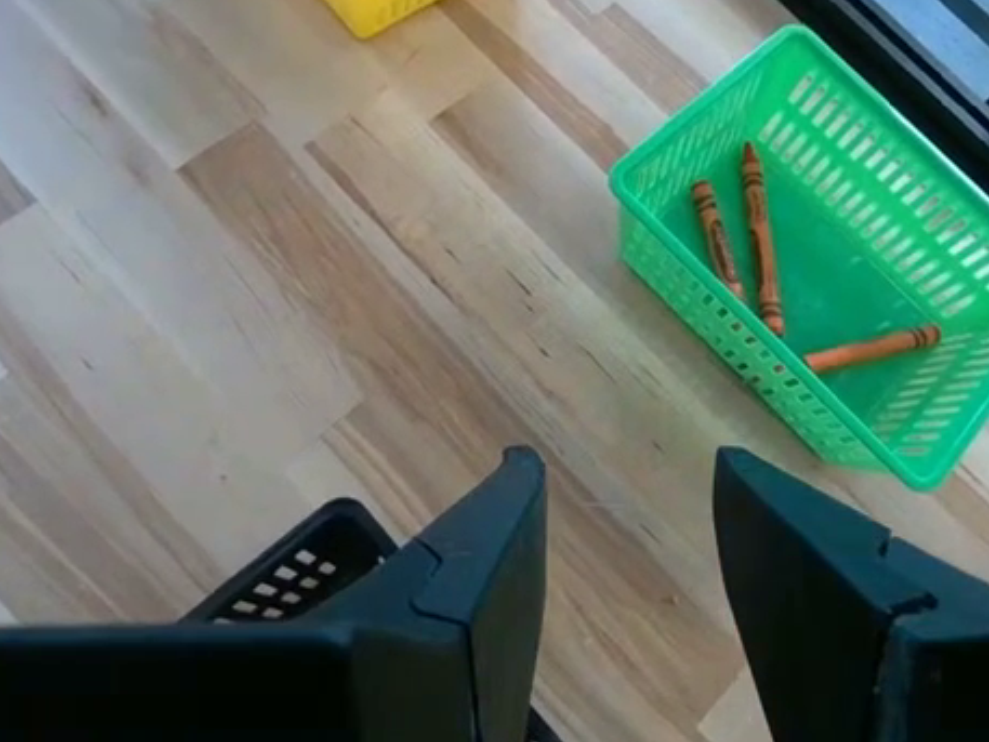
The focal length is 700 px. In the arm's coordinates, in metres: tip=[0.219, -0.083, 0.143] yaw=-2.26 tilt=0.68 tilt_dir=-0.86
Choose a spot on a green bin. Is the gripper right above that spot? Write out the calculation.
Green bin: pixel (845, 293)
Going straight down, the gripper lands at: (543, 534)
Offset right in the picture ~ 0.132 m
Offset up in the picture ~ 0.105 m
Picture right, in the arm's axes = (cos(yaw), sin(yaw)) = (cos(-2.26), sin(-2.26)) = (-0.636, -0.772)
Picture up, in the arm's axes = (-sin(yaw), cos(yaw)) = (0.772, -0.636)
Move = offset right * picture right + offset up * picture up = 0.132 * (-0.636, -0.772) + 0.105 * (0.772, -0.636) = (-0.003, -0.169) m
New position = tip + move = (0.219, -0.083) + (-0.003, -0.169) = (0.216, -0.252) m
Distance to move = sqrt((-0.003)**2 + (-0.169)**2) = 0.169 m
Lined up (within 0.02 m)? 0.169 >= 0.02, so no
